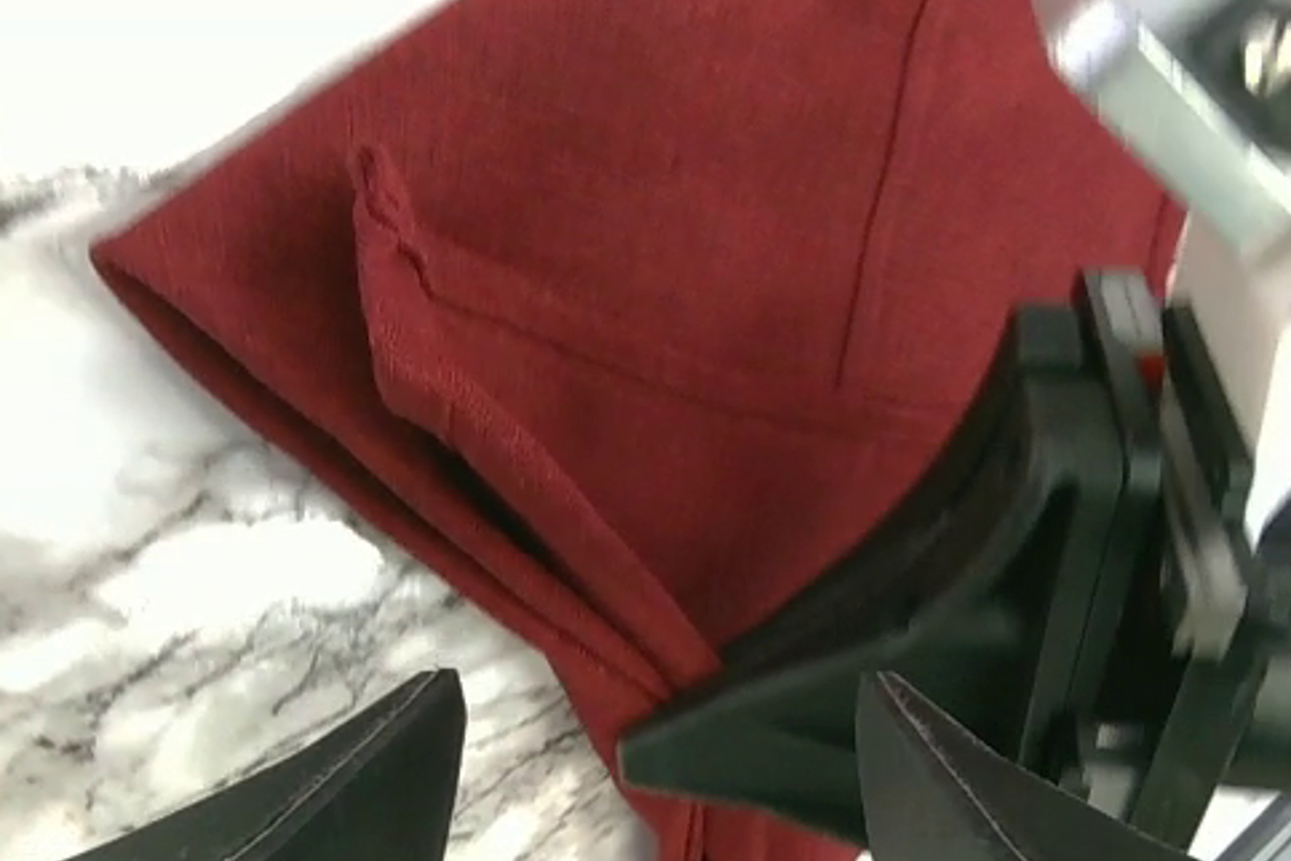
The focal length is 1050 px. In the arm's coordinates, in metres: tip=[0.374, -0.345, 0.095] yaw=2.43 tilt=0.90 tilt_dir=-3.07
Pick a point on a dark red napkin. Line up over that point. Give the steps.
Dark red napkin: pixel (621, 284)
Spot straight below the gripper: (416, 584)
Offset right in the picture ≈ 0.046 m
Offset up in the picture ≈ 0.055 m
Picture right, in the arm's axes = (cos(yaw), sin(yaw)) = (cos(2.43), sin(2.43)) = (-0.757, 0.653)
Picture up, in the arm's axes = (-sin(yaw), cos(yaw)) = (-0.653, -0.757)
Move = offset right × picture right + offset up × picture up = 0.046 × (-0.757, 0.653) + 0.055 × (-0.653, -0.757) = (-0.071, -0.012) m
New position = tip + move = (0.374, -0.345) + (-0.071, -0.012) = (0.303, -0.357) m
Length of the move = √((-0.071)² + (-0.012)²) = 0.072 m
Lined up already (within 0.02 m)? 0.072 ≥ 0.02, so no
